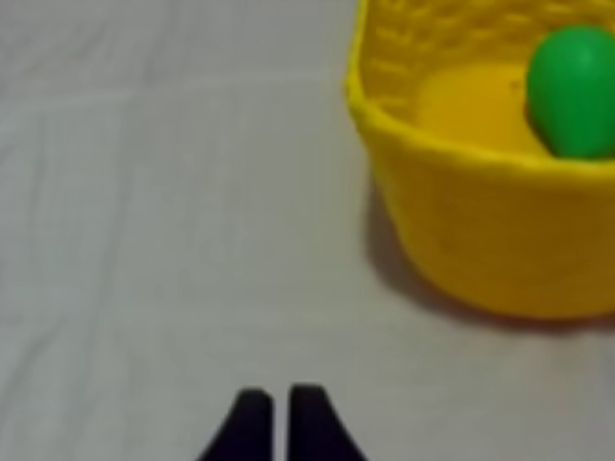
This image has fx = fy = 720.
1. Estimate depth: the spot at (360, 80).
About 10.8 inches.
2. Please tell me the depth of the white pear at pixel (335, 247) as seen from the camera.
I can't tell, because I don't see any white pear.
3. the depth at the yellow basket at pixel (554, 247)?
About 10.2 inches.
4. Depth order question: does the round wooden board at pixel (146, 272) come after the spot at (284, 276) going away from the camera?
I can't find the round wooden board in this picture.
